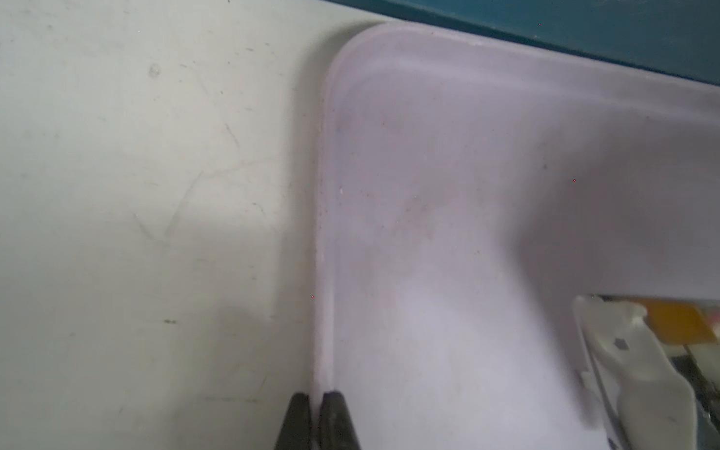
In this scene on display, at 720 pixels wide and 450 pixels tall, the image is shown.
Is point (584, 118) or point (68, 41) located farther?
point (584, 118)

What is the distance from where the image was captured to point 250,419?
0.307 ft

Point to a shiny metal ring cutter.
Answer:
(650, 391)

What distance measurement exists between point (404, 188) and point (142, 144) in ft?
0.271

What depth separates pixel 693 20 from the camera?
7.07 inches

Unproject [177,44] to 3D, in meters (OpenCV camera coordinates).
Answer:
(-0.058, -0.054, 0.096)

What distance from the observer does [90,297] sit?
0.266 feet

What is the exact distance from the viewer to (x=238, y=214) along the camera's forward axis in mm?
97

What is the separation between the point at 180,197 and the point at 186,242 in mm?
13

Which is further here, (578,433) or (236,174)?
(578,433)

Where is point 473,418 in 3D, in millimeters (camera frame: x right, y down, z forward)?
(35, 58, 112)

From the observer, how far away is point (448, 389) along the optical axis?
0.364ft

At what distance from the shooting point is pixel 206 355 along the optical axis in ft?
0.298

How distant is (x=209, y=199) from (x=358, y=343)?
0.204 feet

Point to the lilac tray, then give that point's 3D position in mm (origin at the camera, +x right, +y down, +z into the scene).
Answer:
[432,238], at (23, 4, 113)

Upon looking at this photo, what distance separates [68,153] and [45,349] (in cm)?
5.0

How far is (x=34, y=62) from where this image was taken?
0.267 ft

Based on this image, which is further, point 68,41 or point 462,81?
point 462,81

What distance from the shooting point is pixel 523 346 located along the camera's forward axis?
120mm
